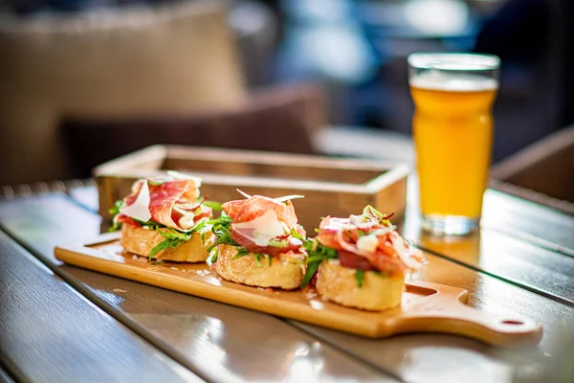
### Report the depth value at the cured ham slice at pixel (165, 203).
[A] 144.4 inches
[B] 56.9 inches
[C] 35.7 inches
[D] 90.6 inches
C

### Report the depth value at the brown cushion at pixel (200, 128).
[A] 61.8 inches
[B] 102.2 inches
A

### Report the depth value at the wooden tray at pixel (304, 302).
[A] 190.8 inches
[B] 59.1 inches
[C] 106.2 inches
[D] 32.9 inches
D

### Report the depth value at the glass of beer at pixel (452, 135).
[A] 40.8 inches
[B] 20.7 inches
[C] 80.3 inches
A

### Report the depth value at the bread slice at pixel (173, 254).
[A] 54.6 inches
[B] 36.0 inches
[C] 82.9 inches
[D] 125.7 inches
B

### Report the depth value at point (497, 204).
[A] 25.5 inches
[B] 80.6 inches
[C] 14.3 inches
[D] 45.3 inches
D

